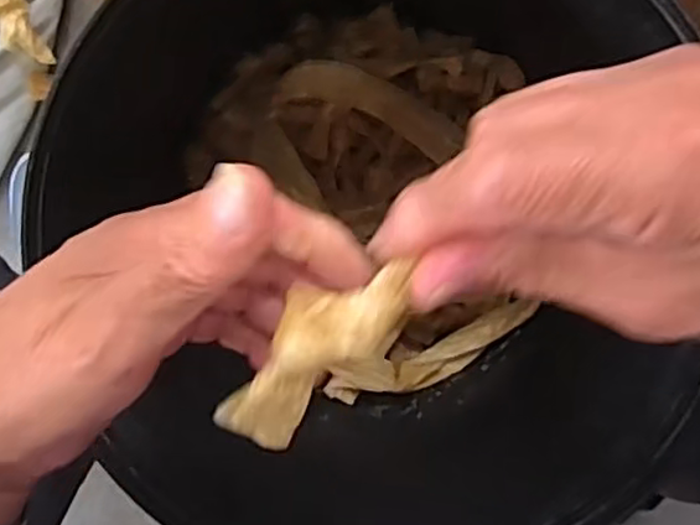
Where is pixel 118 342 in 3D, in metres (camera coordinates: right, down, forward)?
(-0.061, 0.021, 0.204)

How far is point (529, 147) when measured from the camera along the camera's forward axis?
0.19 meters

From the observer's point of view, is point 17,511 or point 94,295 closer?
point 94,295

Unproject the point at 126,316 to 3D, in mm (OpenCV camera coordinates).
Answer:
(-59, 14, 204)

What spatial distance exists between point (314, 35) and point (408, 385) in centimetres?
26.7

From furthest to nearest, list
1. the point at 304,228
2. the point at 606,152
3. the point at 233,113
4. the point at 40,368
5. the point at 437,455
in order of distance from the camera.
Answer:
the point at 233,113 → the point at 437,455 → the point at 304,228 → the point at 40,368 → the point at 606,152

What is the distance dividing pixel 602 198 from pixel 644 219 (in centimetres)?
1.1

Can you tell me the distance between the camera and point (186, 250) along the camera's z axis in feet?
0.67

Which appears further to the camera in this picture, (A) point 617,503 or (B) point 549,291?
(A) point 617,503

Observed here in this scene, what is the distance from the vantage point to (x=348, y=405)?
580mm

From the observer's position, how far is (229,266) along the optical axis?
0.668 ft

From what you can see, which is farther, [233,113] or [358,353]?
[233,113]

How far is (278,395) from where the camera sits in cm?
22.7

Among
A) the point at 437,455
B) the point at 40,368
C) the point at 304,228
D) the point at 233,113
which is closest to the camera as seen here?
the point at 40,368

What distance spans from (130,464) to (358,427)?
0.696 ft

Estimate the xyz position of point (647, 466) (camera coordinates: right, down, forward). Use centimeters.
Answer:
(13.5, 9.3, 36.7)

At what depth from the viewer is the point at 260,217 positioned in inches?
7.85

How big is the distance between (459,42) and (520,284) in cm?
41.9

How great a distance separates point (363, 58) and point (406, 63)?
0.03m

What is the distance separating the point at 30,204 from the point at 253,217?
18.3cm

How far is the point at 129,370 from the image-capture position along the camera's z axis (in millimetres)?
208

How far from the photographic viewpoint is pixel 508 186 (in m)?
0.19

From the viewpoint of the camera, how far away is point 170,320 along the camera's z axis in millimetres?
209
